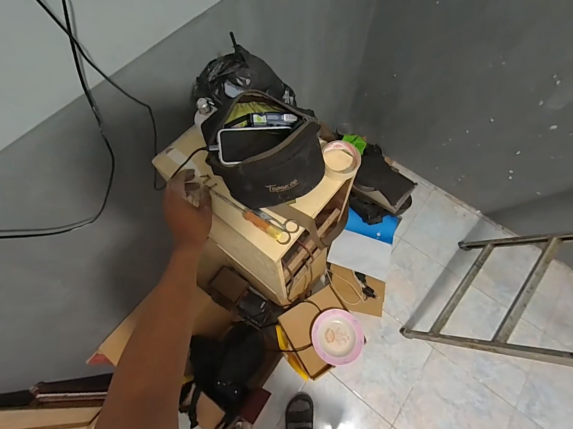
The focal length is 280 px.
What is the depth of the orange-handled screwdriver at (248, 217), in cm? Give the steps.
Edge pixels: (211, 189), (281, 236)
True size parallel to the image plane: about 16.6 cm
Apparent size = sqrt((281 - 211)^2 + (236 - 189)^2) = 84 px
Distance = focal length * true size / apparent size = 280 * 16.6 / 84 = 55.3 cm
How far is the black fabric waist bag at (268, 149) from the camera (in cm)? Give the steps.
Edge pixels: (205, 160), (323, 160)
True size parallel to the image plane: about 22.2 cm
Apparent size = 323 - 205 = 118 px
Distance = focal length * true size / apparent size = 280 * 22.2 / 118 = 52.7 cm
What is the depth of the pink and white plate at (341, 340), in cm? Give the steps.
Edge pixels: (337, 308), (337, 366)
True size parallel to the image plane: about 22.4 cm
Apparent size = 366 - 308 = 58 px
Distance = focal length * true size / apparent size = 280 * 22.4 / 58 = 108.1 cm
